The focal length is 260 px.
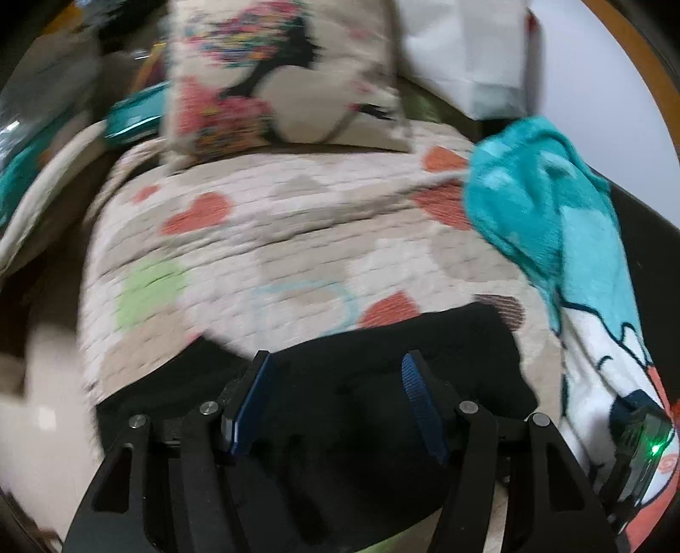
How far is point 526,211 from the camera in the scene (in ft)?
0.766

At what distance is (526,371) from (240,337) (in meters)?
0.290

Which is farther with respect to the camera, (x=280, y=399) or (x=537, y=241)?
(x=537, y=241)

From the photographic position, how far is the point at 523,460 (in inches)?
2.07

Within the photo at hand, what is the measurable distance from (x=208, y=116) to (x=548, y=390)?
0.532 m

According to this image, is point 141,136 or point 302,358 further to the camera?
point 141,136

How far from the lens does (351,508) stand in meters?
0.147

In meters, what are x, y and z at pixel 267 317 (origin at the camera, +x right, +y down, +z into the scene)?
(-0.064, 0.027, 0.228)

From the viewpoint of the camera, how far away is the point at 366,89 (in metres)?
0.284

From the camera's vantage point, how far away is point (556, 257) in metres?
0.220

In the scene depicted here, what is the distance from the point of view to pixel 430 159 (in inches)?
13.85

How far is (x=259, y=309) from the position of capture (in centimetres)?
23.1

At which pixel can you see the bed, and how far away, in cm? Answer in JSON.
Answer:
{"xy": [297, 237], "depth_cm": 27.0}

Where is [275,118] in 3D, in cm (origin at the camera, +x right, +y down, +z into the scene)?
(-8.3, -21.7, 28.0)

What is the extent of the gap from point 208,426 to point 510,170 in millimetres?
386

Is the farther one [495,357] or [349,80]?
[349,80]

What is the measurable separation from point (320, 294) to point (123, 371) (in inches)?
8.47

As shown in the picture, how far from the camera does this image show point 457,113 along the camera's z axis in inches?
15.78
